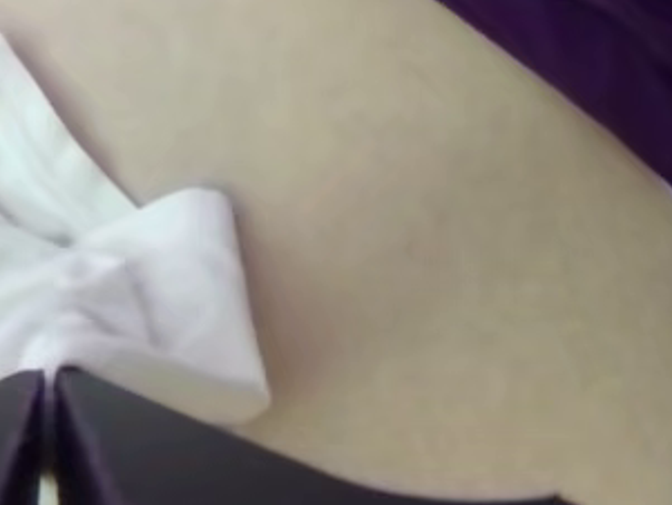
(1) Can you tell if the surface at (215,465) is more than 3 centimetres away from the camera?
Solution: Yes.
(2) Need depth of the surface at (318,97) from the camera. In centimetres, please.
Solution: 25.7 centimetres.
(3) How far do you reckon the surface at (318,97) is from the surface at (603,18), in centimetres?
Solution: 10.1 centimetres.
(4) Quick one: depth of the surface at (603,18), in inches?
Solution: 9.0 inches.
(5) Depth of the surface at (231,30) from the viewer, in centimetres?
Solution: 26.0 centimetres.
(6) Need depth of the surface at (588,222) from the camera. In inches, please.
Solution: 9.9 inches.
